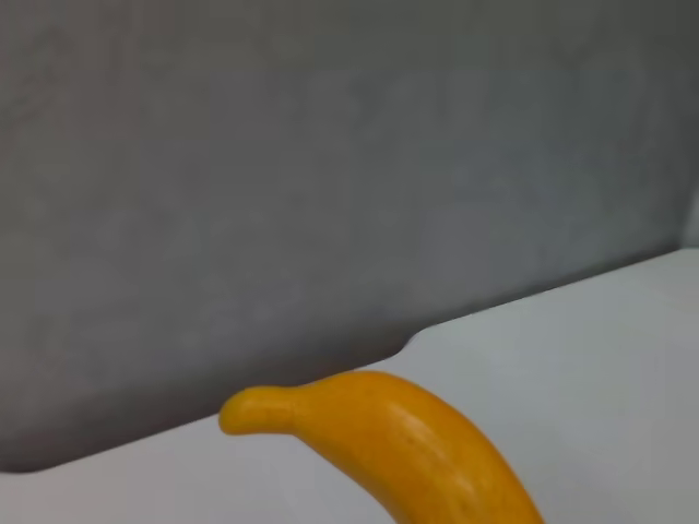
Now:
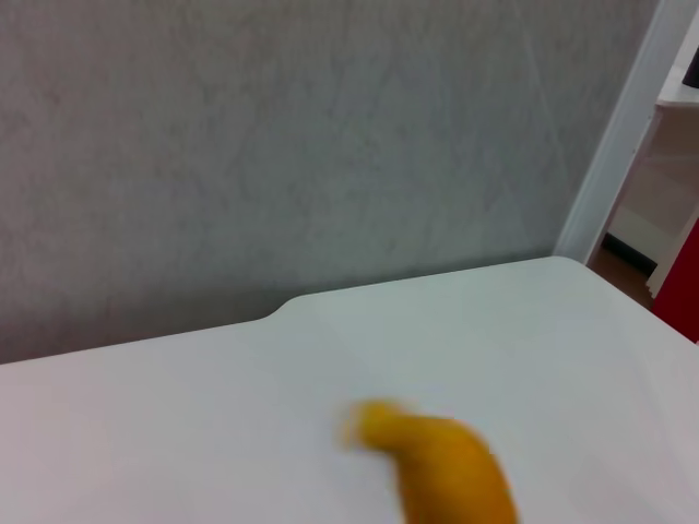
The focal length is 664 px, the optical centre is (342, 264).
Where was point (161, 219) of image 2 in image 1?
[292, 279]
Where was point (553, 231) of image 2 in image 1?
[678, 224]
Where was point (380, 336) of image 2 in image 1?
[512, 360]
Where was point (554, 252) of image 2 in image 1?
[683, 245]
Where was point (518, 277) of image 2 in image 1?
[647, 278]
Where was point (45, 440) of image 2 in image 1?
[222, 496]
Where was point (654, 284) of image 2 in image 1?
out of view
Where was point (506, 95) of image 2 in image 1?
[610, 101]
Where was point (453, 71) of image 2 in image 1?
[552, 90]
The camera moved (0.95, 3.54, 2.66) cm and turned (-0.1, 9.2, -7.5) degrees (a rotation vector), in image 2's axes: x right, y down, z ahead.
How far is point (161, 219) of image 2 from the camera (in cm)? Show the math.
In image 1: (292, 279)
Lens distortion: small
Corrected for the turn = (292, 279) rotated by (0.1, -9.2, 7.5) degrees = (181, 264)
Shift in y = 264 - 219 = 45 px
Pixels from centre = 264 - 264 = 0 px
Depth = (focal length · move down - pixels from centre · move ahead) / shift = (664 · 3.54 - 0 · 2.66) / 45 = (2350.56 - 0) / 45 = 2350.56 / 45 = 52.2 cm
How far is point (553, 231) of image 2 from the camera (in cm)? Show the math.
In image 1: (678, 224)
Lens distortion: small
Corrected for the turn = (678, 224) rotated by (0.1, -9.2, 7.5) degrees = (556, 260)
Shift in y = 260 - 231 = 29 px
Pixels from centre = 260 - 264 = -4 px
Depth = (focal length · move down - pixels from centre · move ahead) / shift = (664 · 3.54 - (-4) · 2.66) / 29 = (2350.56 - (-10.64)) / 29 = 2361.2 / 29 = 81.4 cm
